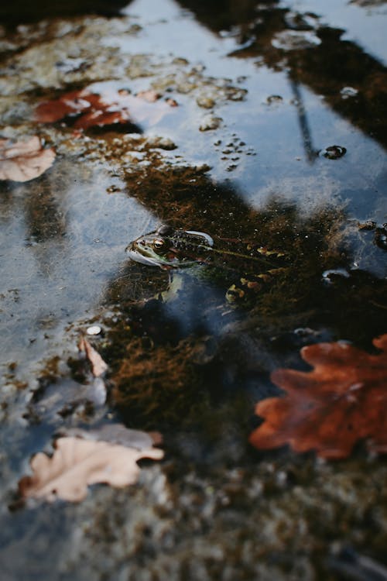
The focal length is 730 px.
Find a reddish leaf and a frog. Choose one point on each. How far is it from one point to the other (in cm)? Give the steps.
Reddish leaf: at (103, 108), depth ≈ 47.1 cm
Frog: at (210, 259), depth ≈ 34.7 cm
Difference in the image plane ≈ 12.2 cm
Depth difference = 47.1 - 34.7 = 12.4 cm
Total distance = √(difference in the image plane² + depth difference²) = √(12.2² + 12.4²) = 17.4 cm
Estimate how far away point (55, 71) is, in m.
0.53
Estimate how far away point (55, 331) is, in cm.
32.3
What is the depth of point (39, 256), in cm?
36.1
